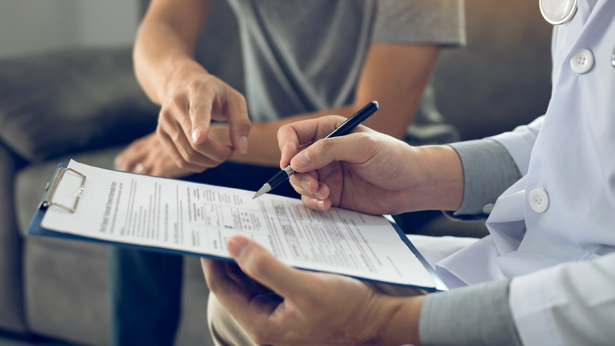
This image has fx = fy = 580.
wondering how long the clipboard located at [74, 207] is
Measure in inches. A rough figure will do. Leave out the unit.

11

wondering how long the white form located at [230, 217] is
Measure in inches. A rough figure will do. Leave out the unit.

11

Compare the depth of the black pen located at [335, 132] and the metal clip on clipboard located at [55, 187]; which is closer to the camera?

metal clip on clipboard

